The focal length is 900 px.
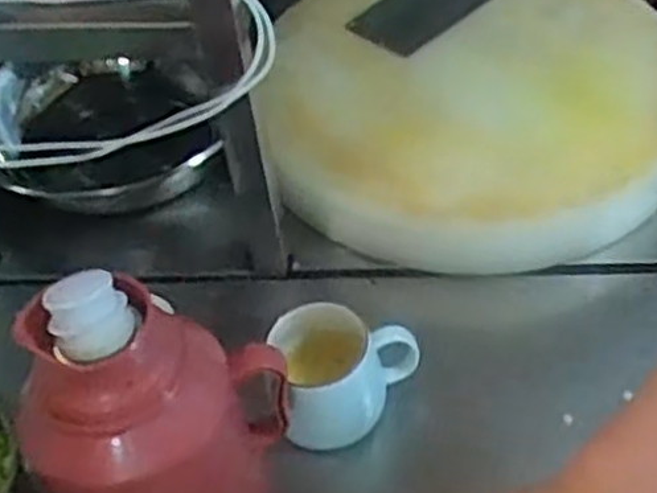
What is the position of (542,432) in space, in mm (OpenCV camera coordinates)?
(179, 156, 747)

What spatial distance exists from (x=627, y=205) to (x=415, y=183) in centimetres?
19.7

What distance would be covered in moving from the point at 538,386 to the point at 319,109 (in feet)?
1.10

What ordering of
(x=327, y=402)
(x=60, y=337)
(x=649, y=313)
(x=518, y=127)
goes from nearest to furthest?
(x=60, y=337), (x=327, y=402), (x=649, y=313), (x=518, y=127)

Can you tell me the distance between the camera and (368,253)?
2.786 ft

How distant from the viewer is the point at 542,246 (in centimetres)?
81.4

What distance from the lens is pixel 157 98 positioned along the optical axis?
101.4cm

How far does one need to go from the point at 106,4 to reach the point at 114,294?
242mm

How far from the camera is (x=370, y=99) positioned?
2.939 feet

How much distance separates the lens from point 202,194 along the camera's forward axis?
935 millimetres

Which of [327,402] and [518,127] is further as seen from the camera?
[518,127]

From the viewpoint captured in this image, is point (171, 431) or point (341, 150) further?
point (341, 150)

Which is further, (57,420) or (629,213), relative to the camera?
(629,213)

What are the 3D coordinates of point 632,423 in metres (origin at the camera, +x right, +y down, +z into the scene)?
(0.157, 0.092, 0.456)

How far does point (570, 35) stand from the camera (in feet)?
3.15

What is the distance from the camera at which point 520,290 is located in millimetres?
819

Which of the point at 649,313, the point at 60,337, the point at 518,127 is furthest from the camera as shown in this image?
the point at 518,127

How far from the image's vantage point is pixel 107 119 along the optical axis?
40.19 inches

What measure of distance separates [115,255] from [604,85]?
52.9 centimetres

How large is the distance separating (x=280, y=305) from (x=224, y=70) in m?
0.24

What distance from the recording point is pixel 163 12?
2.180 feet

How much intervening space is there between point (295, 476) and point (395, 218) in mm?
234

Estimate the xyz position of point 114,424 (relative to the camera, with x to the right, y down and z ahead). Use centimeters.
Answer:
(-12.3, 10.3, 55.5)
